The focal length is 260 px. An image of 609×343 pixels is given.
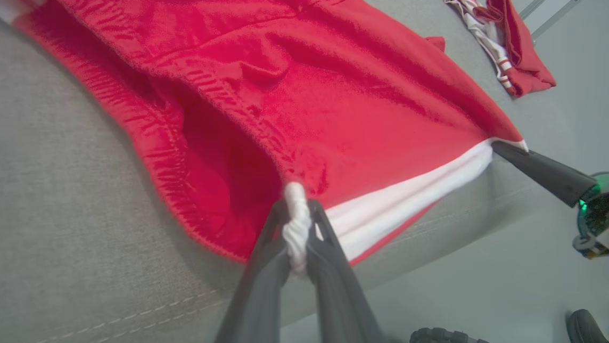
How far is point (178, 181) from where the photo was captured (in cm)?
12.4

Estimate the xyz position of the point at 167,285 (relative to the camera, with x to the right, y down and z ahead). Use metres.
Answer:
(-0.059, 0.049, 0.107)

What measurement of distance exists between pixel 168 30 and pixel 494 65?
0.39 m

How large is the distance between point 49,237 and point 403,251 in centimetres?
19.8

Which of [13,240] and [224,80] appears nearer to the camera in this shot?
[13,240]

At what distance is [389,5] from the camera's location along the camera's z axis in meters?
0.29

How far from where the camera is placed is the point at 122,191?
115 mm

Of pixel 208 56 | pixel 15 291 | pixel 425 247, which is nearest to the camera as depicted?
pixel 15 291

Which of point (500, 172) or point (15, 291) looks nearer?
point (15, 291)

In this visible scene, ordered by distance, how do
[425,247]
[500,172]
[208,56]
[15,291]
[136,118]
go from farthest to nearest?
[500,172] → [425,247] → [208,56] → [136,118] → [15,291]

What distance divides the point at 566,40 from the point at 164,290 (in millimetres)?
1526

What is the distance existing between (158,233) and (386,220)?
0.406ft

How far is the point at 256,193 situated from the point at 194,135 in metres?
0.04

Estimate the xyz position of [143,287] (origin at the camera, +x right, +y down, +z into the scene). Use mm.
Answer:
(-67, 48, 104)

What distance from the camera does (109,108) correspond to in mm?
123

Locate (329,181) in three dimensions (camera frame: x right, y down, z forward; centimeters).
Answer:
(1.5, 0.6, 16.0)

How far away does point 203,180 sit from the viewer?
0.13 meters

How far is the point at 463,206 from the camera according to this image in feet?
0.72

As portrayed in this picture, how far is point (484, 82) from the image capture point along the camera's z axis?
0.31 meters

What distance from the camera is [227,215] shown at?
130 mm

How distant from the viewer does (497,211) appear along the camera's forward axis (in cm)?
24.7

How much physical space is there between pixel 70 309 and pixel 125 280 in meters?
0.02

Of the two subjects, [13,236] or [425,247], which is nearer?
[13,236]
